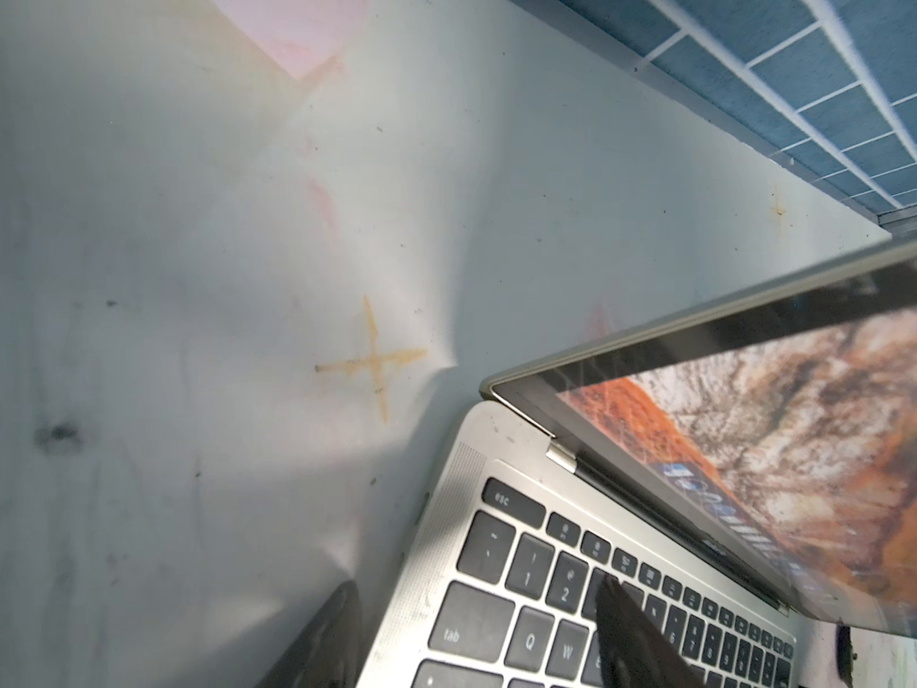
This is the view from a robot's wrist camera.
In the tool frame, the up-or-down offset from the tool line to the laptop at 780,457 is 23 mm up.
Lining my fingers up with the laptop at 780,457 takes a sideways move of 79 mm to the right.
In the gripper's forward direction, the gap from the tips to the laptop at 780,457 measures 18 mm.
